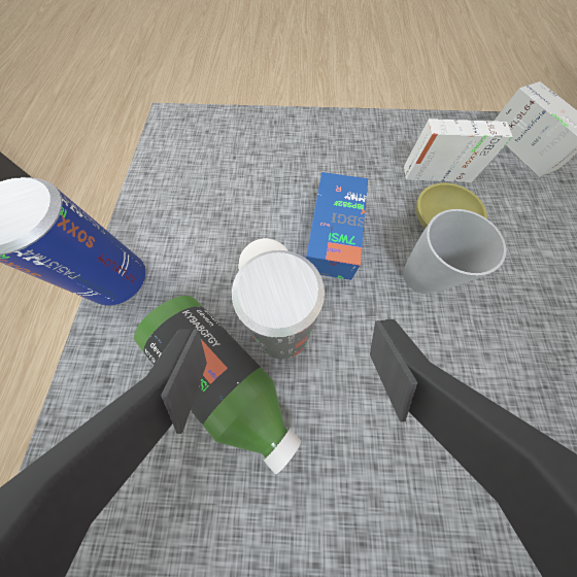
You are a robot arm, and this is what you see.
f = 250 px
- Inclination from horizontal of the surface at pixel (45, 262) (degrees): 90°
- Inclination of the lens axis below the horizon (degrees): 69°
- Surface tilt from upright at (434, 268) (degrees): 7°
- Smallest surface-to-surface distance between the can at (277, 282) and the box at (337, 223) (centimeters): 4.9 centimetres
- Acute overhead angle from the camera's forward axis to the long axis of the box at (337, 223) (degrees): 11°
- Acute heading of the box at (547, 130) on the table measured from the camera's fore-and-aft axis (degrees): 23°
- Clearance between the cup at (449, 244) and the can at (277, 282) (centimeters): 11.4 centimetres
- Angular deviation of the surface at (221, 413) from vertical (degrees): 72°
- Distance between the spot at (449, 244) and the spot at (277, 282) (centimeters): 22.0 centimetres
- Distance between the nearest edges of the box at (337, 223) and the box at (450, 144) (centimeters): 7.7 centimetres
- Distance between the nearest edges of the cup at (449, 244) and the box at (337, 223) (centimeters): 5.1 centimetres
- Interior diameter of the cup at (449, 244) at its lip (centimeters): 6.3 centimetres
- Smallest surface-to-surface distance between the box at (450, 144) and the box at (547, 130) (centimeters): 8.1 centimetres
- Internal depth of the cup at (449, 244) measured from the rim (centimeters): 7.3 centimetres
